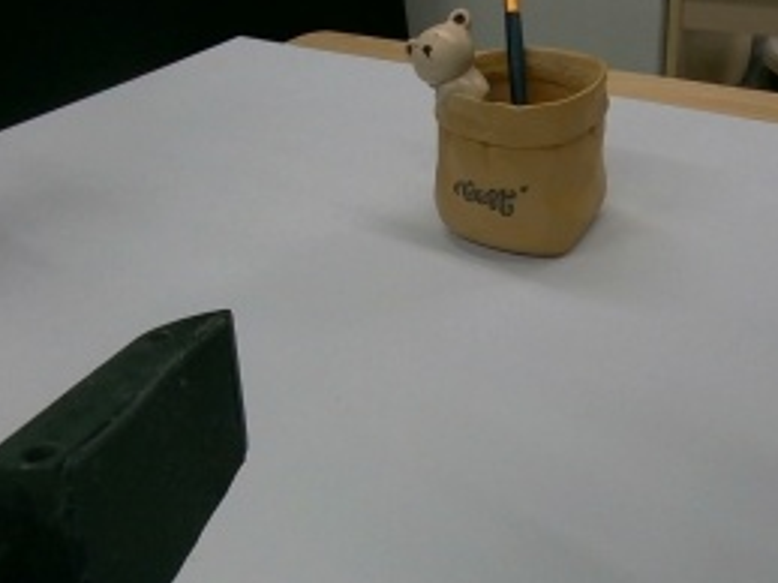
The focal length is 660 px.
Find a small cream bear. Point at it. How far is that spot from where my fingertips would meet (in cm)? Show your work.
Where the fingertips would meet: pixel (530, 332), depth ~ 11.2 cm
Small cream bear: pixel (443, 49), depth ~ 26.9 cm
Forward = object depth - fingertip depth = 26.9 - 11.2 = 15.7 cm
Right of the fingertips ~ -2.4 cm
Down from the fingertips ~ -10.7 cm
Total distance = sqrt(forward**2 + right**2 + down**2) = sqrt(15.7**2 + (-2.4)**2 + (-10.7)**2) = 19.2 cm
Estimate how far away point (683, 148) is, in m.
0.381
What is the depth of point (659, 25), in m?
1.446
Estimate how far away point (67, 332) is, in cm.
30.4
